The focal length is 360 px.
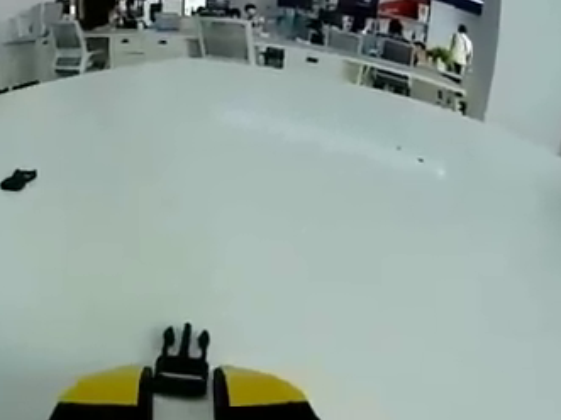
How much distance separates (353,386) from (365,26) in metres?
5.645

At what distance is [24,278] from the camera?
0.489 feet

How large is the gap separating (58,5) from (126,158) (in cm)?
427.7

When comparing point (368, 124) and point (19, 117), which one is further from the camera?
point (368, 124)

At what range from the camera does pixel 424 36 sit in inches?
183.06

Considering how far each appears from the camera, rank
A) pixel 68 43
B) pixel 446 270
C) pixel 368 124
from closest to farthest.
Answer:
pixel 446 270, pixel 368 124, pixel 68 43

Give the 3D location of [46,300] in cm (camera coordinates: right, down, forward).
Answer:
(-10.9, 4.5, 14.1)

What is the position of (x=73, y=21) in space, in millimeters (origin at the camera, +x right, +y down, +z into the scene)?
(-1877, -1895, 2703)

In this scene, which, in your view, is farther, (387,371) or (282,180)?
(282,180)

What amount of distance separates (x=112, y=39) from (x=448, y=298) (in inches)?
133.47

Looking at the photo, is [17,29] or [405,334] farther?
[17,29]

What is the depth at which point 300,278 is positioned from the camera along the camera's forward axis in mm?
194

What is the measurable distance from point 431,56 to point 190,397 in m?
5.182

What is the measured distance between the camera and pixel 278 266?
200 mm

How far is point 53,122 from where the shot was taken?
0.372 m

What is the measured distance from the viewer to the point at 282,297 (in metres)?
0.178

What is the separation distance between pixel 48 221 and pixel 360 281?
0.198 m

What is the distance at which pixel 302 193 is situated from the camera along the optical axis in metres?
0.285

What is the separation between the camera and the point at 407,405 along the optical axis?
0.430 ft

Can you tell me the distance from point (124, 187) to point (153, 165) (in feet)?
0.159

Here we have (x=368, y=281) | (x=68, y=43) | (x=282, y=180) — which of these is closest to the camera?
(x=368, y=281)

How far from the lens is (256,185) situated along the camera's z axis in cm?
28.7

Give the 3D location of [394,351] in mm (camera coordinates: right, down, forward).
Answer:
(58, 66, 158)
